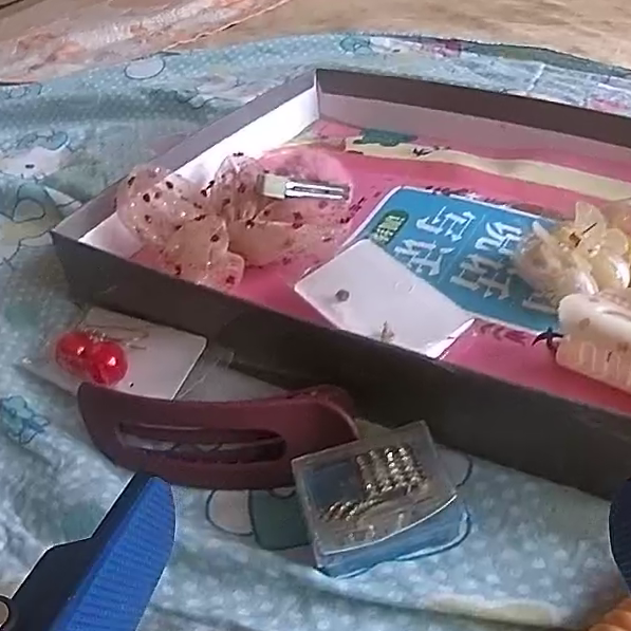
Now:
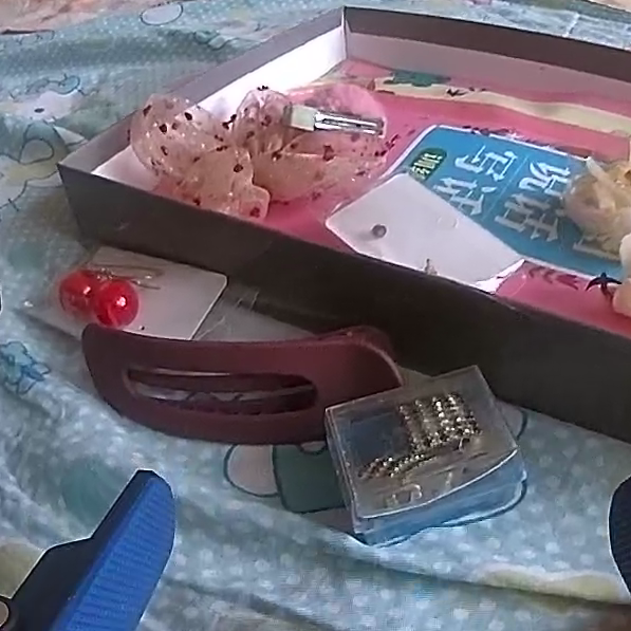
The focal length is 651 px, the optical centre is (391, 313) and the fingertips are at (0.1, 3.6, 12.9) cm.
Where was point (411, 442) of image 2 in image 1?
[365, 489]
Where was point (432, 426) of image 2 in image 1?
[384, 474]
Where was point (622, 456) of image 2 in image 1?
[557, 497]
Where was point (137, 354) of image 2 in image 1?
[127, 410]
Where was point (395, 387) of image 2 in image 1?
[353, 440]
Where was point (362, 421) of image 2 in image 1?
[323, 470]
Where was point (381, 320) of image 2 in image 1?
[342, 380]
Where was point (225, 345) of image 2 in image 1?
[204, 403]
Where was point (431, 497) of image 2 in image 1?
[384, 535]
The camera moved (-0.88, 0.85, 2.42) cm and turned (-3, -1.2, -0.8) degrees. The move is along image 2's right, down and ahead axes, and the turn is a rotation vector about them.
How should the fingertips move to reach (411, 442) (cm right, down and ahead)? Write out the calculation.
In image 1: (365, 489)
Lens distortion: small
Without the rotation = (365, 489) rotated by (3, 1.2, 0.8) degrees = (377, 453)
Shift in x = 377 - 411 = -34 px
Pixels from centre = 377 - 391 = -14 px
Depth = (focal length · move right - pixels from centre · move ahead) / shift = (651 · (-0.88) - (-14) · 2.42) / (-34) = (-572.88 - (-33.88)) / (-34) = -539 / (-34) = 15.9 cm
Right of the camera = (x - centre x) · depth / focal length = (411 - 391) · 15.9 / 651 = 0.5 cm
Down from the camera = (y - centre y) · depth / focal length = (442 - 313) · 15.9 / 651 = 3.2 cm
From the fingertips = (right, down, depth) - fingertips = (0.5, 3.2, 15.9) - (0.1, 3.6, 12.9) = (0.4, -0.4, 3.0) cm
Between the fingers? no
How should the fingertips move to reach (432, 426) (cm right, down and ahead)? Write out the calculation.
In image 1: (384, 474)
Lens distortion: small
Without the rotation = (384, 474) rotated by (3, 1.2, 0.8) degrees = (396, 438)
Shift in x = 396 - 432 = -36 px
Pixels from centre = 396 - 391 = 5 px
Depth = (focal length · move right - pixels from centre · move ahead) / shift = (651 · (-0.88) - 5 · 2.42) / (-36) = (-572.88 - 12.1) / (-36) = -584.98 / (-36) = 16.2 cm
Right of the camera = (x - centre x) · depth / focal length = (432 - 391) · 16.2 / 651 = 1.0 cm
Down from the camera = (y - centre y) · depth / focal length = (426 - 313) · 16.2 / 651 = 2.8 cm
From the fingertips = (right, down, depth) - fingertips = (1.0, 2.8, 16.2) - (0.1, 3.6, 12.9) = (0.9, -0.8, 3.3) cm
Between the fingers? no
